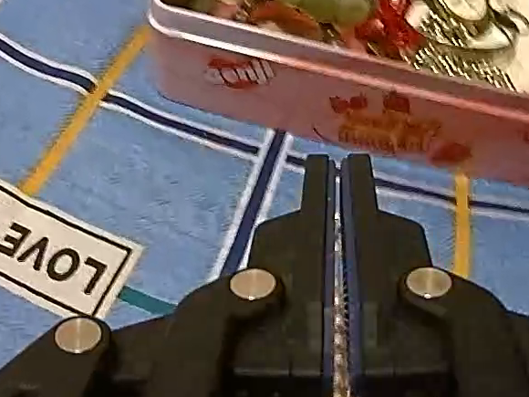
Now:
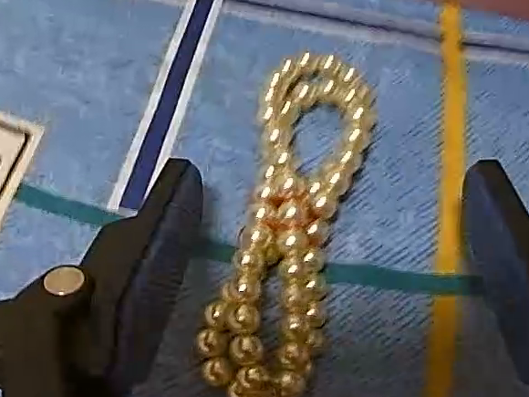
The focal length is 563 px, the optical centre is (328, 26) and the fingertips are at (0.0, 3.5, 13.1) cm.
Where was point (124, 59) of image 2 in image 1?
[208, 202]
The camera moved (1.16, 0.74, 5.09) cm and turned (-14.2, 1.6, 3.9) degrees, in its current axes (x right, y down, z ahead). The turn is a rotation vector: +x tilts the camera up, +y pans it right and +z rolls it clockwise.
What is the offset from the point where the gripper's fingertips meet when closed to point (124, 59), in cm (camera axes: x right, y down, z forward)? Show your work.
Match in image 1: (208, 202)
Lens distortion: significant, but it mostly cancels in the depth
Corrected for the turn = (208, 202) rotated by (14.2, -1.6, -3.9) degrees = (204, 66)
Disparity in x = 204 − 124 = 80 px
Pixels from centre = 204 − 328 = -124 px
Depth = (focal length × move right − pixels from centre × move ahead) / disparity = (563 × 1.16 − (-124) × 5.09) / 80 = (653.08 − (-631.16)) / 80 = 1284.24 / 80 = 16.1 cm
Right of the camera ≈ -6.1 cm
Down from the camera ≈ 1.0 cm
From the fingertips = (right, down, depth) − fingertips = (-6.1, 1.0, 16.1) − (0.0, 3.5, 13.1) = (-6.1, -2.5, 3.0) cm
Between the fingers? no
